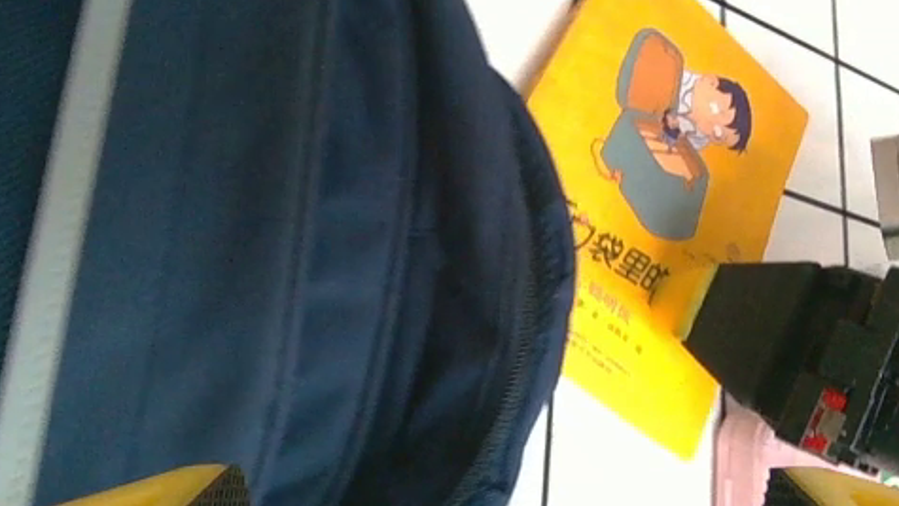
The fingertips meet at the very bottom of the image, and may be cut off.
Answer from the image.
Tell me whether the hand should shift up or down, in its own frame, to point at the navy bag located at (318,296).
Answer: down
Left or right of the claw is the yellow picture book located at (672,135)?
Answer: right
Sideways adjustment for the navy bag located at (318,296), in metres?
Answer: left: 0.050 m
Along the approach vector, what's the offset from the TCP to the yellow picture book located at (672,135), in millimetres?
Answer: about 274 mm
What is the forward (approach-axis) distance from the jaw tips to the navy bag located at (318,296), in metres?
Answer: about 0.107 m
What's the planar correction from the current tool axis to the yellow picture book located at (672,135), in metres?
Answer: right: 0.083 m, down: 0.047 m
